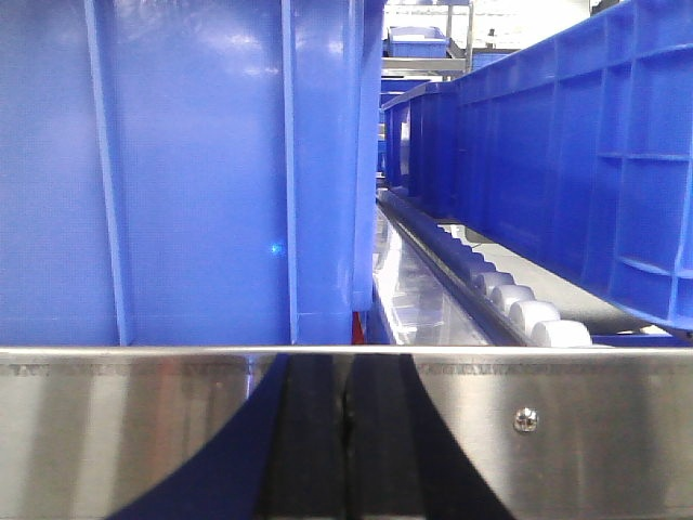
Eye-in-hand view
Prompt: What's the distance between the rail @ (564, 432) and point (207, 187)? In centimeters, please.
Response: 16.9 cm

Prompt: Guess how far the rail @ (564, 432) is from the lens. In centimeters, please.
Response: 20.7 cm

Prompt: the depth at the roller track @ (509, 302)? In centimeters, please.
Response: 34.2 cm

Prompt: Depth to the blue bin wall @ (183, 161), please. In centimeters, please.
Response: 21.4 cm

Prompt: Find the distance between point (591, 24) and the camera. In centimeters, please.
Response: 31.7 cm

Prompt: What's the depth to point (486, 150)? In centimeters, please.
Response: 50.7 cm

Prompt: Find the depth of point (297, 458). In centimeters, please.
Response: 7.7 cm

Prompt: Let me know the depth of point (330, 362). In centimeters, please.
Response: 10.6 cm

